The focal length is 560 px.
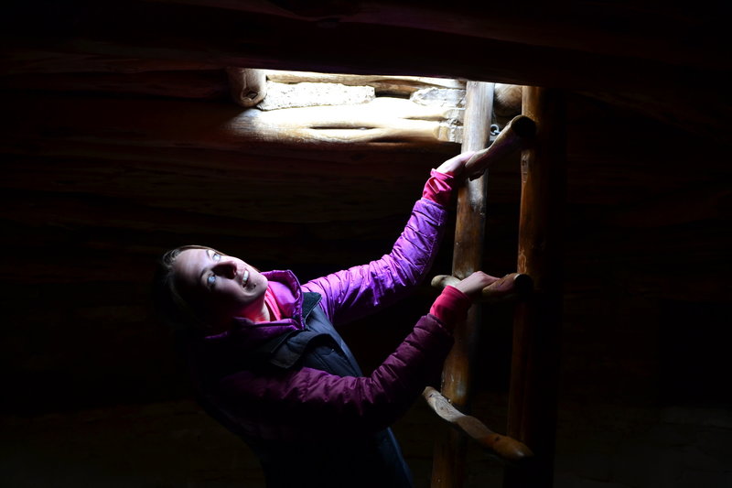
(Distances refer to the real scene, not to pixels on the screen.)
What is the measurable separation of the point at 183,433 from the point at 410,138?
2.28m

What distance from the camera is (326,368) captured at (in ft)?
4.99

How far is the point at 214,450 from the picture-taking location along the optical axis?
334 centimetres

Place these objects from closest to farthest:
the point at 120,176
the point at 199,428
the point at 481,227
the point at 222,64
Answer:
the point at 222,64 < the point at 481,227 < the point at 120,176 < the point at 199,428

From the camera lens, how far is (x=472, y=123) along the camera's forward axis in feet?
6.67

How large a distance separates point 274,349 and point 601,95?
1103 millimetres

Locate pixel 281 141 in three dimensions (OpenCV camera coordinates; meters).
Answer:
(-0.32, -0.39, 2.11)

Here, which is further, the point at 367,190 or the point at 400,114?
the point at 367,190

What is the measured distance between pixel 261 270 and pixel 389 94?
1.47 metres

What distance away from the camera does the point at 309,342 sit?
58.7 inches

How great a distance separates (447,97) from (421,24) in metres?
1.13

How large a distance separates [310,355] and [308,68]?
0.75m

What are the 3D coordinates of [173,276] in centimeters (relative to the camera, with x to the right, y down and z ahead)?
(-53, 9, 154)

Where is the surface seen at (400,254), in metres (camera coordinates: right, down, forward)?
(0.12, 0.04, 1.95)

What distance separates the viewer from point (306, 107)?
7.01ft

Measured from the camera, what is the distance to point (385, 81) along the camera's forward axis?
2.18 metres

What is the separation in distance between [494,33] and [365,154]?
1133 millimetres

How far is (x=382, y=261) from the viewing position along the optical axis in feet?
6.43

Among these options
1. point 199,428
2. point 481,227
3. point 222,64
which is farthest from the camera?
point 199,428

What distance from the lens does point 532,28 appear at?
3.69ft

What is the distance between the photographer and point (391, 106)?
7.21ft

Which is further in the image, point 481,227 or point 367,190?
point 367,190
